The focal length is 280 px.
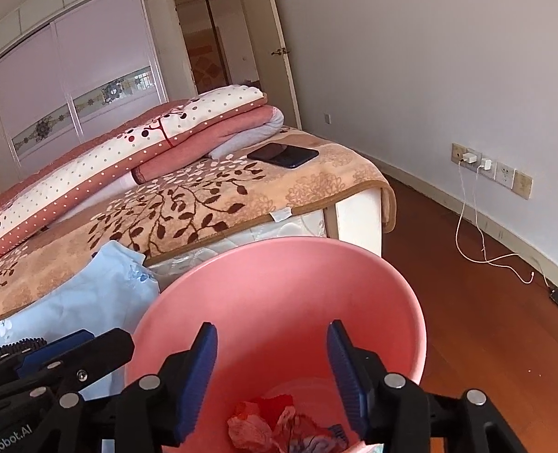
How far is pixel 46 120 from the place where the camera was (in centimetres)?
191.5

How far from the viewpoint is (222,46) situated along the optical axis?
9.810ft

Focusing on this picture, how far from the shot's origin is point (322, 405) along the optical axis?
0.308 metres

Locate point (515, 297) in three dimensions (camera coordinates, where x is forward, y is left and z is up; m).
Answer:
(0.684, -0.792, -0.206)

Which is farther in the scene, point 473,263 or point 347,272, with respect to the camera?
point 473,263

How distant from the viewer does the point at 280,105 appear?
284.1 centimetres

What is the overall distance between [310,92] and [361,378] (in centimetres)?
250.0

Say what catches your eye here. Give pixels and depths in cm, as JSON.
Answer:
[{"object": "pink bucket", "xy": [368, 276], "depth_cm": 23.5}, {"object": "crumpled wrappers", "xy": [276, 432], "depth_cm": 26.2}]

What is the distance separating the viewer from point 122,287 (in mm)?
309

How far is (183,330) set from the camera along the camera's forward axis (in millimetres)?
247

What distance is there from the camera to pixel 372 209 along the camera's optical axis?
0.517 metres

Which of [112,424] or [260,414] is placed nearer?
[112,424]

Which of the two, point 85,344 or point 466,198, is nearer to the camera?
point 85,344

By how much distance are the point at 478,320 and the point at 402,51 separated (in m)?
1.228

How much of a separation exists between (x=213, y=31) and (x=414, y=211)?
321.7cm

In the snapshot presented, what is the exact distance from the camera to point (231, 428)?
0.880 ft

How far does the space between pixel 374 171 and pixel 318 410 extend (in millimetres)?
388

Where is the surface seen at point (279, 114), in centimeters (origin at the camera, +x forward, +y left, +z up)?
(68.5, -0.1, 28.6)
